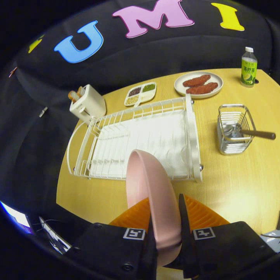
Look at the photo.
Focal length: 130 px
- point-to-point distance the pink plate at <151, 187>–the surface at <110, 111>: 57.5 centimetres
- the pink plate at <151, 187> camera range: 10.1 centimetres
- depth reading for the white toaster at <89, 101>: 51.4 centimetres
